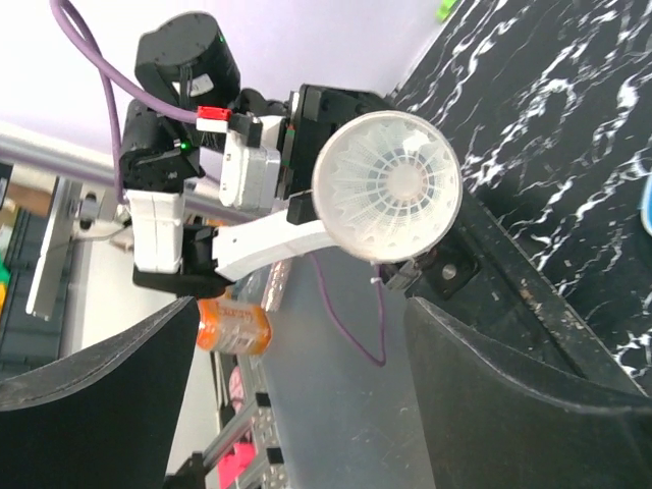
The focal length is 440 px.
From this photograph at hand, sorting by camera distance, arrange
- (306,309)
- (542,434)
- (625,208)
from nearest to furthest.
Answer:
(542,434)
(625,208)
(306,309)

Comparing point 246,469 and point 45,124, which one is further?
point 246,469

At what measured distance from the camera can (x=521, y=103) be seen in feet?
1.778

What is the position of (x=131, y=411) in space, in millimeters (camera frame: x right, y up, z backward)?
(-42, -36, -92)

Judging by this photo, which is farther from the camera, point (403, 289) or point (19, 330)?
point (19, 330)

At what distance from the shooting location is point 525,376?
0.082 meters

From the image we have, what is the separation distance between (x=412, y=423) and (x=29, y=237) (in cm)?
274.0

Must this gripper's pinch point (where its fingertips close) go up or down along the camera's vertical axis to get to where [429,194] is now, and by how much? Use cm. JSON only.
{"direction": "up", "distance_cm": 4.3}

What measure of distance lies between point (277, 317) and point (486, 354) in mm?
809

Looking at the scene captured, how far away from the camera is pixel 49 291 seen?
81.9 cm

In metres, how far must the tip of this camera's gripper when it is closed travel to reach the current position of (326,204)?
0.071

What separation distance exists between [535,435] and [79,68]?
72.9 centimetres

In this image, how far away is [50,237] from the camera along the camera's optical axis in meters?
0.794

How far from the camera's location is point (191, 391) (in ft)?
8.304

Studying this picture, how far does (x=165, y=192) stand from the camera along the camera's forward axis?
0.417m

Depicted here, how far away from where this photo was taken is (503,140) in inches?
21.68

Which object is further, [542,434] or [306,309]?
[306,309]

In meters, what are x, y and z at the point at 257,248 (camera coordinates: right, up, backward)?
(-0.088, -0.005, -0.559)

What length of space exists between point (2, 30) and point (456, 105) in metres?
0.619

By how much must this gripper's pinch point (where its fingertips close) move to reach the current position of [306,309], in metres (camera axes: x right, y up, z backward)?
(-0.029, -0.097, -0.661)

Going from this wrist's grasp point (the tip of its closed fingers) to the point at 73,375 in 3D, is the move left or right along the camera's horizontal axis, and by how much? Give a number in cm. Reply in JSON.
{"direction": "left", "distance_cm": 3.7}

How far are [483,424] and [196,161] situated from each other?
368 millimetres

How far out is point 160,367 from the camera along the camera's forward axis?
0.359ft

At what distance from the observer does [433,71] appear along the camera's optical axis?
2.232 feet

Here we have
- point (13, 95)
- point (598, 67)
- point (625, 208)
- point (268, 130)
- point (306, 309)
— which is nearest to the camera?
point (268, 130)

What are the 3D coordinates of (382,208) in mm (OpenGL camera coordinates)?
(25, 16, -202)
